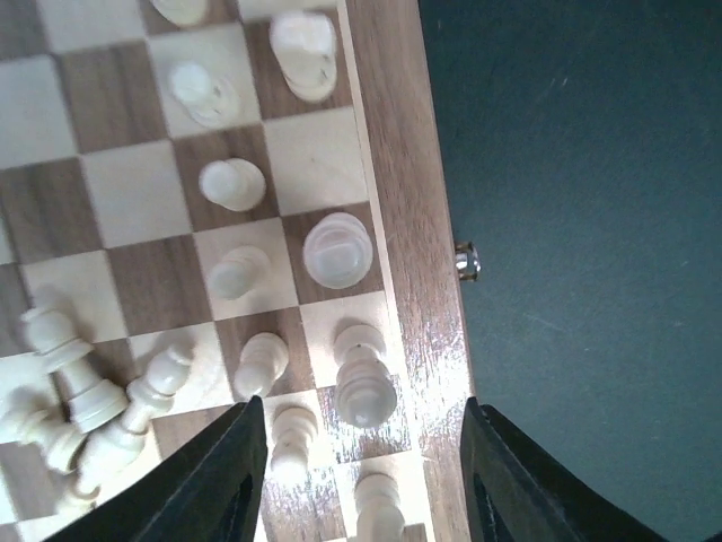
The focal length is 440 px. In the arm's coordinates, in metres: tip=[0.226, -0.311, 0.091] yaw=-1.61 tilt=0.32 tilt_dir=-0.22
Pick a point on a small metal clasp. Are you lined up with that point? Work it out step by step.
Small metal clasp: at (467, 262)
Spot straight below the gripper: (363, 404)
Error right in the picture: about 0.040 m
Error up in the picture: about 0.029 m
Picture right, in the arm's axes = (cos(yaw), sin(yaw)) = (cos(-1.61), sin(-1.61)) = (-0.039, -0.999)
Picture up, in the arm's axes = (-sin(yaw), cos(yaw)) = (0.999, -0.039)
Move = error right * picture right + error up * picture up = 0.040 * (-0.039, -0.999) + 0.029 * (0.999, -0.039) = (0.027, -0.041) m
Goal = tip + move = (0.226, -0.311) + (0.027, -0.041) = (0.253, -0.352) m
Length of the move = sqrt(0.027^2 + (-0.041)^2) = 0.049 m
Lined up (within 0.02 m)? 0.049 >= 0.02, so no
